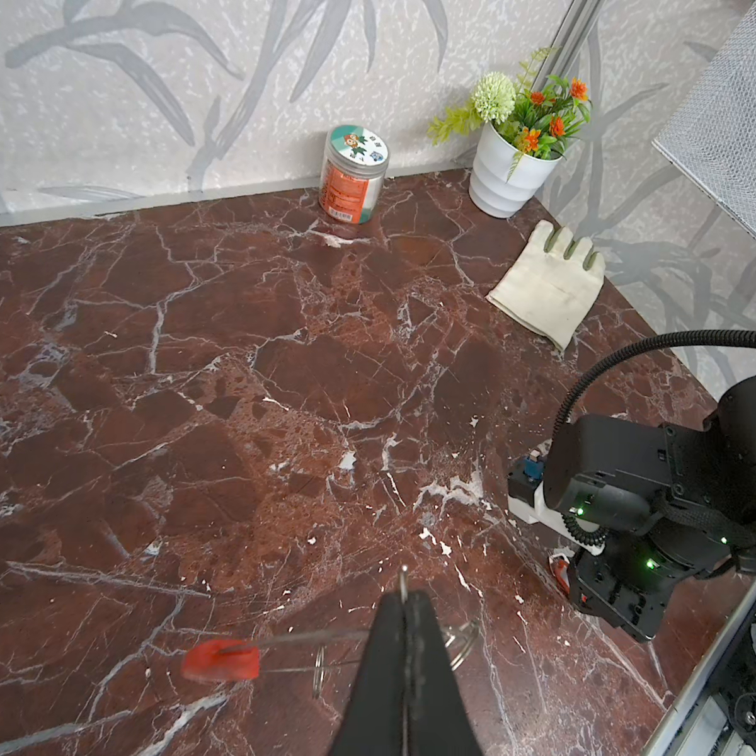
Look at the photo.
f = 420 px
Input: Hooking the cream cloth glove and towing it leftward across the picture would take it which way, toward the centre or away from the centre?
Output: toward the centre
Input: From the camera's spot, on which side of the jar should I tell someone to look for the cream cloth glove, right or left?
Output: right
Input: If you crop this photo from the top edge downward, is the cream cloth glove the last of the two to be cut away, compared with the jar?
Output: yes
